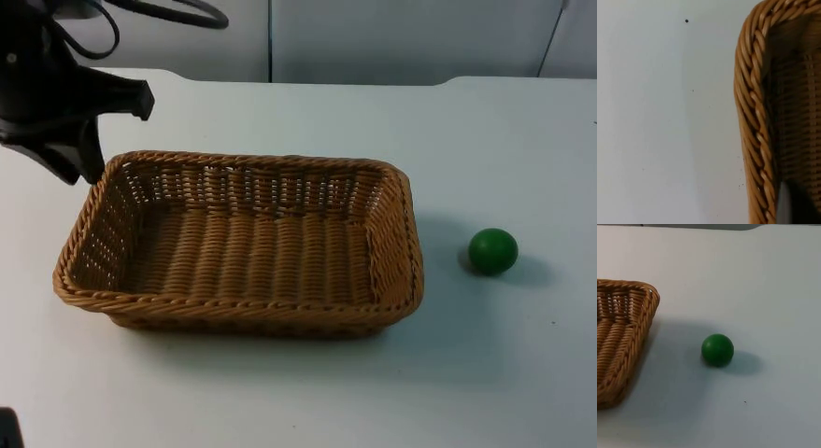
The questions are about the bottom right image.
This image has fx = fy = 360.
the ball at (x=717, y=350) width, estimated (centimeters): 4.4
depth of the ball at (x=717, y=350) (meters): 0.465
